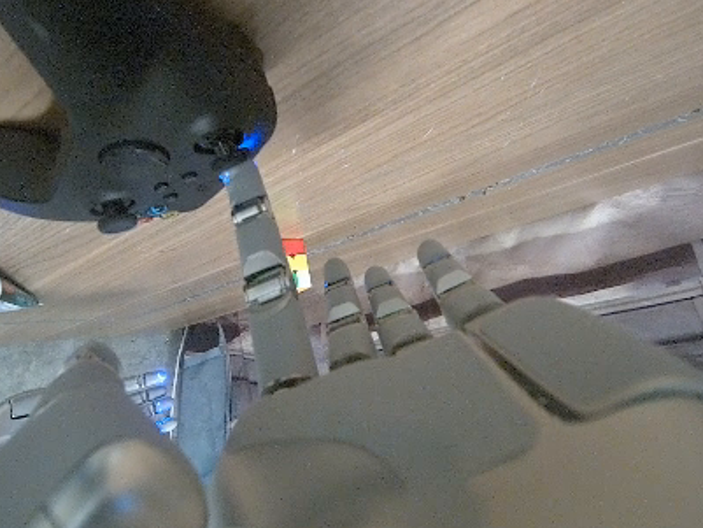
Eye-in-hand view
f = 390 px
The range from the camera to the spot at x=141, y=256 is 39.9 cm.
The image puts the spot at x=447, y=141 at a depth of 30.3 cm.
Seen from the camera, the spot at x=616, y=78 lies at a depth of 27.1 cm.
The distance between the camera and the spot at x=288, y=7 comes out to 15.3 cm.
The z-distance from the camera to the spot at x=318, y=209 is 38.2 cm.
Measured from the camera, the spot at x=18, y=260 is 33.1 cm away.
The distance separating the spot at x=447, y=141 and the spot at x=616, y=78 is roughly 10.7 cm.
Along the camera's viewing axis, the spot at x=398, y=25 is 17.8 cm out.
